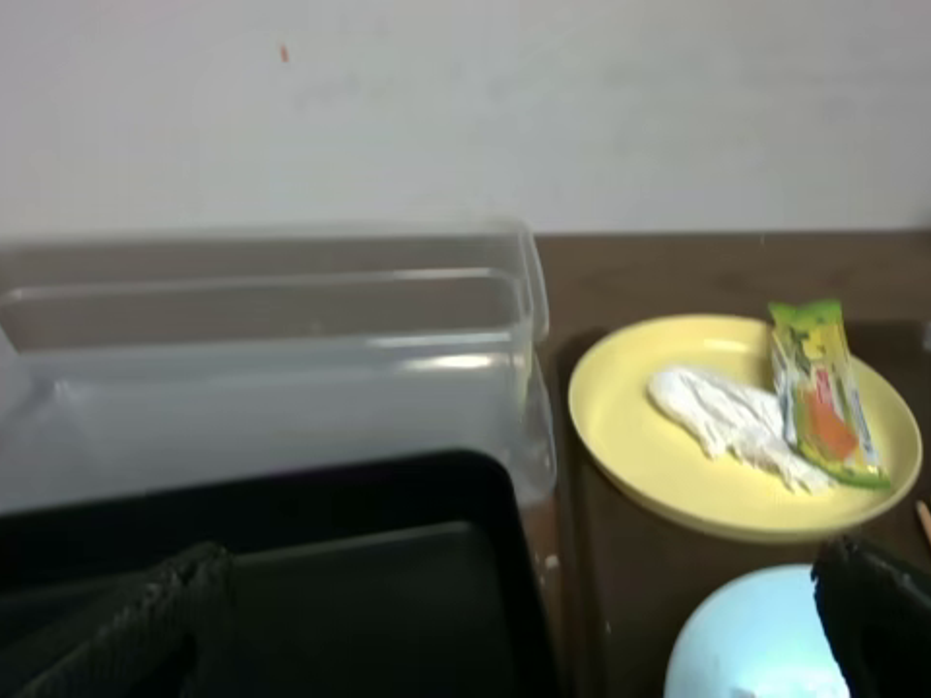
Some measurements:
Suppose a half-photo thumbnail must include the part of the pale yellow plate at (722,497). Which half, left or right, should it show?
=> right
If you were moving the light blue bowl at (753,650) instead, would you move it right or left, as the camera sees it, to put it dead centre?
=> left
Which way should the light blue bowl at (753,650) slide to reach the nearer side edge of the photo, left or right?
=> right
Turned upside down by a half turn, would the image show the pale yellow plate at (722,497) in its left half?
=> yes
